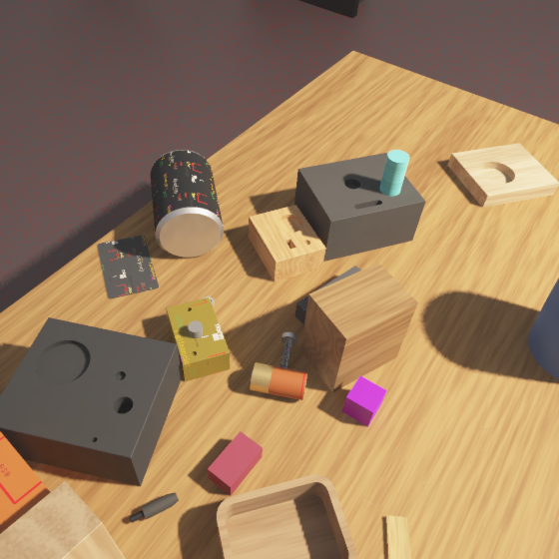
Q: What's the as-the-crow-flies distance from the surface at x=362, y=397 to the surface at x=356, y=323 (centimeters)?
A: Around 7.2 cm.
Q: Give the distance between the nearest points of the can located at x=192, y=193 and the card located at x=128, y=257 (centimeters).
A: Around 2.1 cm.
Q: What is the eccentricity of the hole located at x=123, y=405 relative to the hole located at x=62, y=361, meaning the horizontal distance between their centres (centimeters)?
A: Around 6.9 cm.
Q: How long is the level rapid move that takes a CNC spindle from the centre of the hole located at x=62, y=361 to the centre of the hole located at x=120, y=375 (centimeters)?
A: Around 5.1 cm.
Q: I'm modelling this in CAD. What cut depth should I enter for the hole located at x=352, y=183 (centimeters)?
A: Around 0.8 cm.
